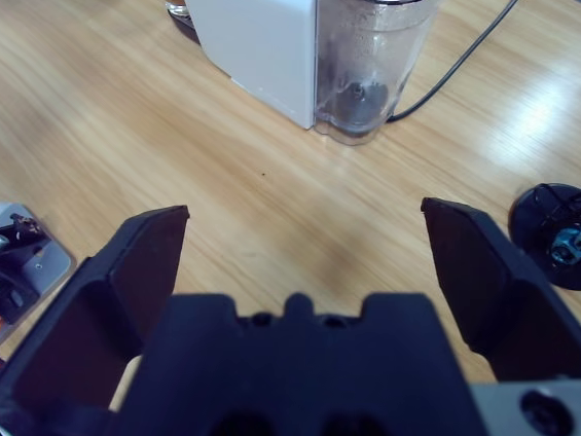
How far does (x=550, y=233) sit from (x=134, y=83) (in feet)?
1.621

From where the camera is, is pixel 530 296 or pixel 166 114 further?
pixel 166 114

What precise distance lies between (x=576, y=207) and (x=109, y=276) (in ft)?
1.293

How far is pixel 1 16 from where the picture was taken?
455 millimetres

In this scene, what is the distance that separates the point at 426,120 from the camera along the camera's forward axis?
0.356 metres

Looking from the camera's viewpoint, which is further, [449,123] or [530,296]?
[449,123]

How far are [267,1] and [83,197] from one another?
275 mm

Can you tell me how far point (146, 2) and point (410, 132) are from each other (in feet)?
1.373

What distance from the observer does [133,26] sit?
431 millimetres

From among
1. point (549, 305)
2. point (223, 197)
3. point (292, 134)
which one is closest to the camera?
point (549, 305)

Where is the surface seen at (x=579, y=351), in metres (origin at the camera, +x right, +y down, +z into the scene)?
(0.056, 0.026, 0.056)

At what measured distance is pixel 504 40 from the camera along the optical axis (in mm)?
392

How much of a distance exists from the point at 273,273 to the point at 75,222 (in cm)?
22.0

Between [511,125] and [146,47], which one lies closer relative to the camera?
[511,125]

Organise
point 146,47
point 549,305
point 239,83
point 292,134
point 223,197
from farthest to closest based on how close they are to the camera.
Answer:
point 146,47, point 239,83, point 292,134, point 223,197, point 549,305

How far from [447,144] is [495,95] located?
9.7 cm

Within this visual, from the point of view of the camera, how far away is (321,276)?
29.9cm

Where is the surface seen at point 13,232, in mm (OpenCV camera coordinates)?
(-269, 15, 298)

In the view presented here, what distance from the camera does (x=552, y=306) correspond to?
64mm

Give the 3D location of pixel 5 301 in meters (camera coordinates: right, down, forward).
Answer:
(-0.268, 0.079, 0.286)

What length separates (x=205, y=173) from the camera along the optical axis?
0.345 m

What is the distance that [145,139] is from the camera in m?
0.364

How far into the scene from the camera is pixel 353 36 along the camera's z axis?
0.737 ft
